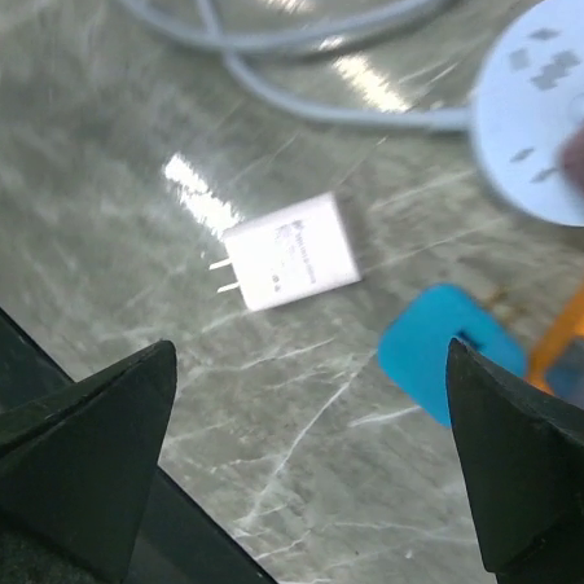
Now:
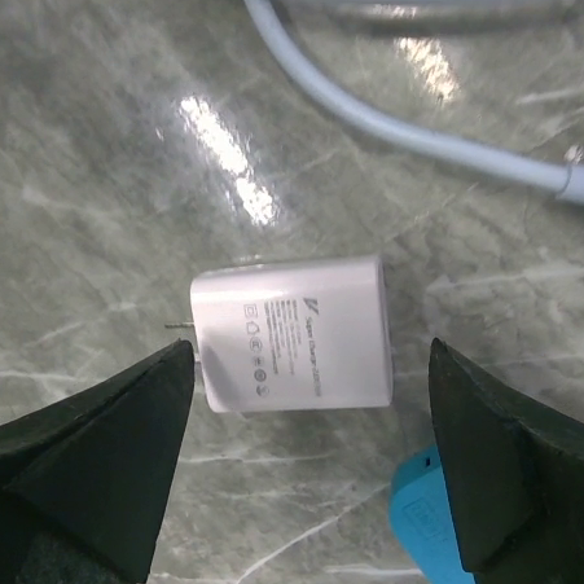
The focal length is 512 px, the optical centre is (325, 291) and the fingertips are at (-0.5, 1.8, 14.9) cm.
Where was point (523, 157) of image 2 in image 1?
[407, 113]
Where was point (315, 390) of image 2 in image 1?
[310, 279]
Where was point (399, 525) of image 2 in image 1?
[392, 370]
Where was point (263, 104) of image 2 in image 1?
[245, 119]
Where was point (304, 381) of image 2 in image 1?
[303, 274]
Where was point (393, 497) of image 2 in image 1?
[382, 352]
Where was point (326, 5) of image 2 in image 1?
[272, 51]
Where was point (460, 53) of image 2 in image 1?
[359, 61]
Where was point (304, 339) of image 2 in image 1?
[296, 248]
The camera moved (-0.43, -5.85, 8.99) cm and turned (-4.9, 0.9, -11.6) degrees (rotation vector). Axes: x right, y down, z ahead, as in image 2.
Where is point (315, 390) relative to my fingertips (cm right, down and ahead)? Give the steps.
Same point in image 1: (310, 279)
Lens distortion: small
With the camera's turn undone = (310, 279) rotated by (4.9, -0.9, 11.6) degrees = (309, 232)
Parallax in y = 232 - 390 = -158 px
Pixels from centre = 232 - 291 = -59 px
Depth = (focal length * move down - pixels from centre * move ahead) / parallax = (512 * (-5.85) - (-59) * 8.99) / (-158) = (-2995.2 - (-530.41)) / (-158) = -2464.79 / (-158) = 15.6 cm
Right of the camera = (x - centre x) * depth / focal length = (315 - 325) * 15.6 / 512 = -0.3 cm
Down from the camera = (y - centre y) * depth / focal length = (390 - 291) * 15.6 / 512 = 3.0 cm
Offset = (right, down, depth) - fingertips = (-0.3, 3.0, 15.6) - (-0.5, 1.8, 14.9) = (0.2, 1.2, 0.7) cm
Between the fingers? maybe
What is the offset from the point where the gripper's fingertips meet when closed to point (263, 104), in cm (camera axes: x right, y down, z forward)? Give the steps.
Same point in image 1: (245, 119)
Lens distortion: small
With the camera's turn undone = (245, 119) rotated by (4.9, -0.9, 11.6) degrees = (276, 54)
Parallax in y = 54 - 104 = -50 px
Pixels from centre = 54 - 291 = -237 px
Depth = (focal length * move down - pixels from centre * move ahead) / parallax = (512 * (-5.85) - (-237) * 8.99) / (-50) = (-2995.2 - (-2130.63)) / (-50) = -864.57 / (-50) = 17.3 cm
Right of the camera = (x - centre x) * depth / focal length = (263 - 325) * 17.3 / 512 = -2.1 cm
Down from the camera = (y - centre y) * depth / focal length = (104 - 291) * 17.3 / 512 = -6.3 cm
Offset = (right, down, depth) - fingertips = (-2.1, -6.3, 17.3) - (-0.5, 1.8, 14.9) = (-1.6, -8.1, 2.4) cm
Between the fingers? no
